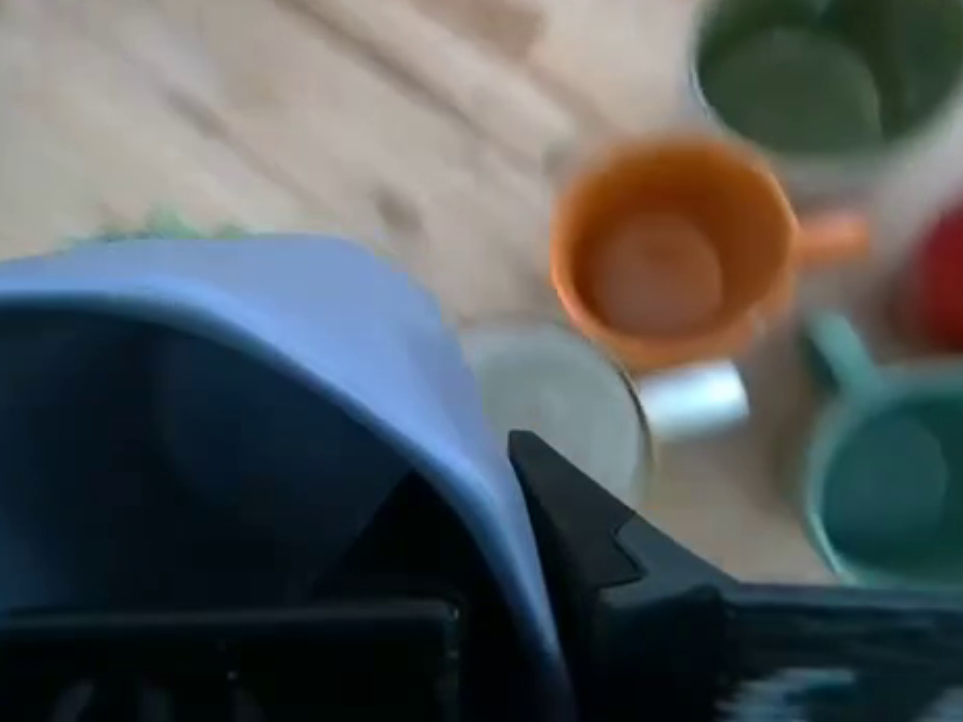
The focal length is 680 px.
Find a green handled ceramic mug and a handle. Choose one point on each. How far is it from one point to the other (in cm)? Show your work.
Green handled ceramic mug: at (937, 465), depth ≈ 29.4 cm
Handle: at (835, 231), depth ≈ 24.6 cm
Gap in the image plane ≈ 12.0 cm
Depth gap = 29.4 - 24.6 = 4.8 cm
Total distance = sqrt(gap in the image plane^2 + depth gap^2) = sqrt(12.0^2 + 4.8^2) = 12.9 cm
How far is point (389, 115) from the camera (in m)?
0.438
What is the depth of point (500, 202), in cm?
41.4
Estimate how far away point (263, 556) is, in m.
0.141
